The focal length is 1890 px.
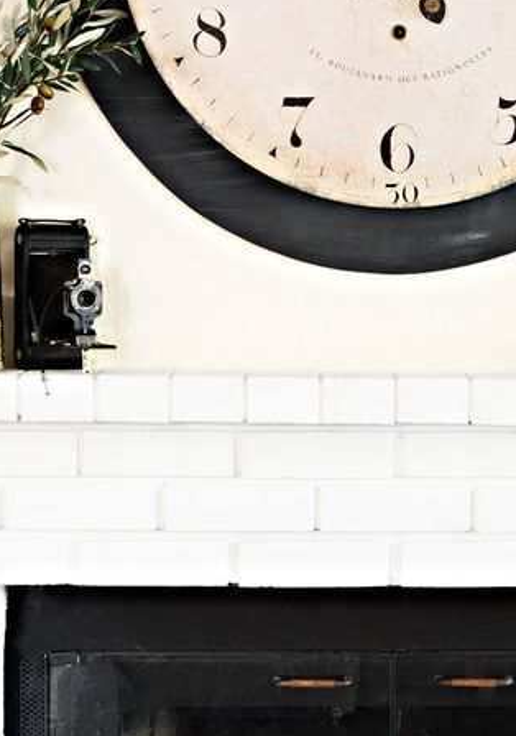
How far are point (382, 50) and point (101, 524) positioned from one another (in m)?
0.73

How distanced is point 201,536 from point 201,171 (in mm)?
490

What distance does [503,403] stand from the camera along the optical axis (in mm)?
2377

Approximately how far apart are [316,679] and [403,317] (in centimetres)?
50

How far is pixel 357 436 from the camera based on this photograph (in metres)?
2.46

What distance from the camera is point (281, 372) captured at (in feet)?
8.39

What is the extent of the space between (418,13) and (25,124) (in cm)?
55

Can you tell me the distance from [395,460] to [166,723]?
0.48m

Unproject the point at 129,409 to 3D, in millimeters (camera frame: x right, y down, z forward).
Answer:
(-162, 53, 2401)

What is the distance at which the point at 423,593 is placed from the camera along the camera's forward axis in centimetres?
251

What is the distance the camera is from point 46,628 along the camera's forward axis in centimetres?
253

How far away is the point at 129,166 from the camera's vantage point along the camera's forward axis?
8.41 ft

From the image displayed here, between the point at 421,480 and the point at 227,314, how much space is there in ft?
1.15

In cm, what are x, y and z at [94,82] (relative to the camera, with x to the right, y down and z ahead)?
(-22, -38, 256)

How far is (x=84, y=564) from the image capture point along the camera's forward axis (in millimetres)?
2484

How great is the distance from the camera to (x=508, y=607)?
2.50m

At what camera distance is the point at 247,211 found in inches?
101

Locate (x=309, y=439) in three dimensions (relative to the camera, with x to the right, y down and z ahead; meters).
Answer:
(0.07, 0.09, 2.46)
